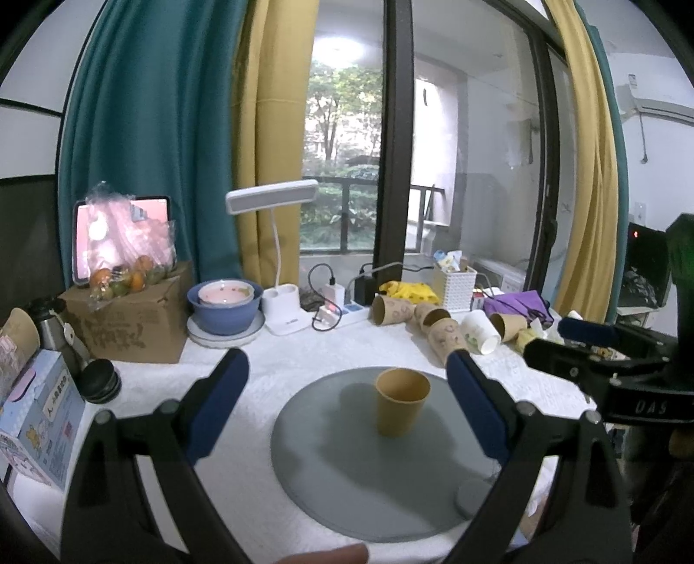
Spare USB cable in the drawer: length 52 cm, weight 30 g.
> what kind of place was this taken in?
Indoors, at a table by a window
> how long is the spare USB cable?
The spare USB cable is 52 cm long.
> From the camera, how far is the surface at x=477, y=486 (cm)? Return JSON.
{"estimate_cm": 21.6}
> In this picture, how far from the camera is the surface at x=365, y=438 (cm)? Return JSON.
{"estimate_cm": 30.8}
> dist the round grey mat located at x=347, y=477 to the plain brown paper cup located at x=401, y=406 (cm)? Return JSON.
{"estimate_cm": 10.9}
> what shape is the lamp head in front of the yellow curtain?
It's a long, narrow bar with rounded edges.
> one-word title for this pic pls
Workspace
